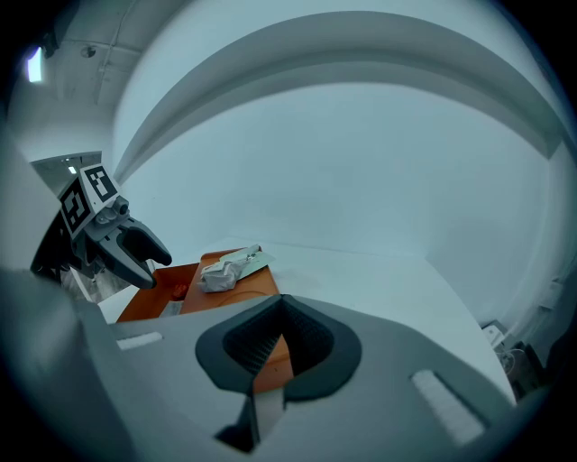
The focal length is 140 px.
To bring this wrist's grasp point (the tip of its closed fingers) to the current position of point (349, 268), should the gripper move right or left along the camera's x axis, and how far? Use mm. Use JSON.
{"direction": "right", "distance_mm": 173}

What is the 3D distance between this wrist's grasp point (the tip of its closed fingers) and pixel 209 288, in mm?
125

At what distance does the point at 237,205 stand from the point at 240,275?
41.3 centimetres

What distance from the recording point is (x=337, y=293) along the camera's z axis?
0.261 meters

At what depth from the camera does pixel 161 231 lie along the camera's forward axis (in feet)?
3.152

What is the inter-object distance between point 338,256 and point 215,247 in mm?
452

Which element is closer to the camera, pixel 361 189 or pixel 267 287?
pixel 267 287

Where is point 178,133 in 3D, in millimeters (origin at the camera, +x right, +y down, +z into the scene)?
(-667, -583, 595)

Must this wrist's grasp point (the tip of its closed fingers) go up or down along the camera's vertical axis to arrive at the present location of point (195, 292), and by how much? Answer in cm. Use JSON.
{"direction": "down", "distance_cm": 4.4}

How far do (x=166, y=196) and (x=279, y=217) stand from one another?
92.7cm

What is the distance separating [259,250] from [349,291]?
0.710 feet

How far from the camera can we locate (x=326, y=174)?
15.75 inches

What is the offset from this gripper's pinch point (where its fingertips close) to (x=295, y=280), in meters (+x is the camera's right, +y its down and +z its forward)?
(0.024, 0.072, 0.209)

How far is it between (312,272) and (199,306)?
267 millimetres

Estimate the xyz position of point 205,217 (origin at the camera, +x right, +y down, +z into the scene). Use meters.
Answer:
(-0.440, -0.061, 0.656)

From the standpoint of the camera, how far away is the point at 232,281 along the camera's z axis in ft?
0.612

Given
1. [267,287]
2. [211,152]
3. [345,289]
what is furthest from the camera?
[211,152]

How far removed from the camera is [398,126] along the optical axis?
0.913 ft

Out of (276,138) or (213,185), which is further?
(213,185)

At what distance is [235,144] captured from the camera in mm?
483

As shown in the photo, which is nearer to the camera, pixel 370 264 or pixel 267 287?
pixel 267 287

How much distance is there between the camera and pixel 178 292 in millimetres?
232

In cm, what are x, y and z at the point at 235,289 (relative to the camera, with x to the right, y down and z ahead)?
(-7.7, 9.0, 18.4)

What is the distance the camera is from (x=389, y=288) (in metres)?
0.251

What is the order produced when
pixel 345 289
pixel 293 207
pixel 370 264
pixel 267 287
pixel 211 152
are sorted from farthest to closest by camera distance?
pixel 211 152
pixel 293 207
pixel 370 264
pixel 345 289
pixel 267 287

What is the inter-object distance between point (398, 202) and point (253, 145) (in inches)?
20.83

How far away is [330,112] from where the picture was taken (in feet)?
1.112
